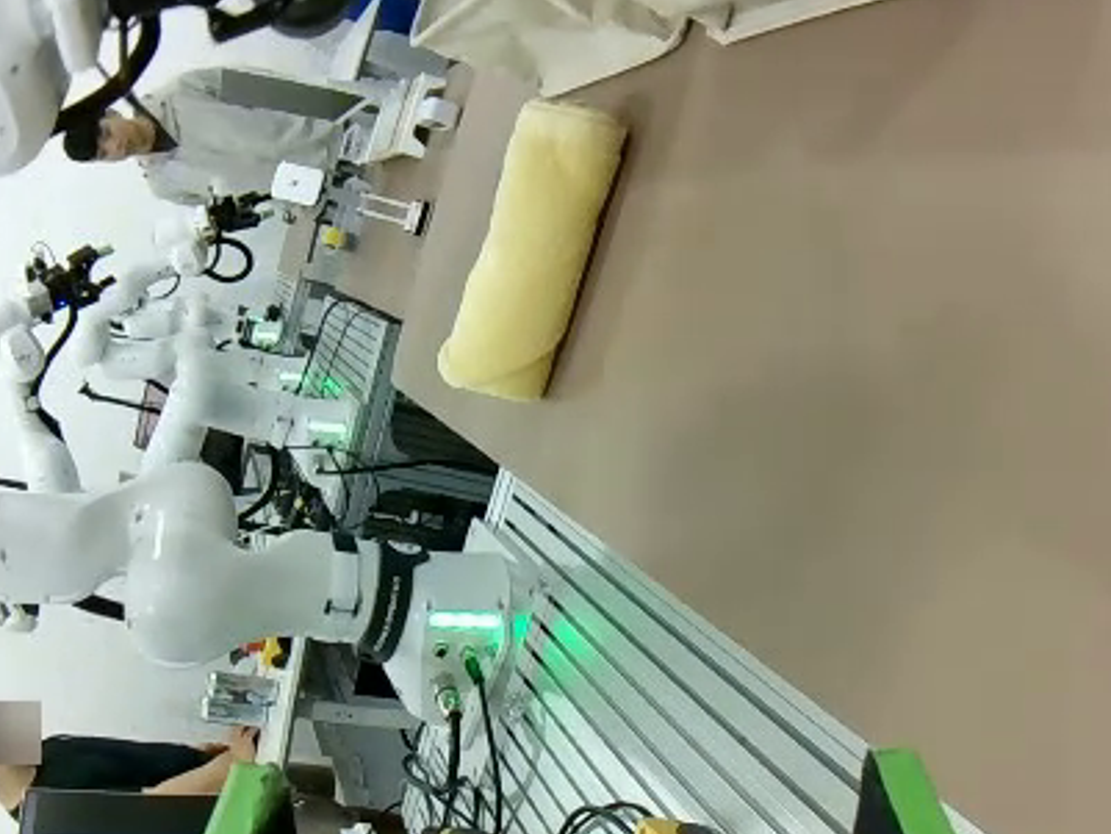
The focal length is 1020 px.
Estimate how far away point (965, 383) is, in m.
0.358
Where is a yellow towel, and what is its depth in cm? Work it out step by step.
Pixel: (561, 167)
Edge pixels: (486, 390), (580, 106)
Size in pixels = √((580 - 486)² + (390 - 106)²) = 299 px
Actual size ≈ 20.6 cm
Depth = focal length × actual size / size in pixels = 1020 × 20.6 / 299 = 70.3 cm
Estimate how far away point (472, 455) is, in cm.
209.6
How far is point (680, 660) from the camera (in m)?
0.770
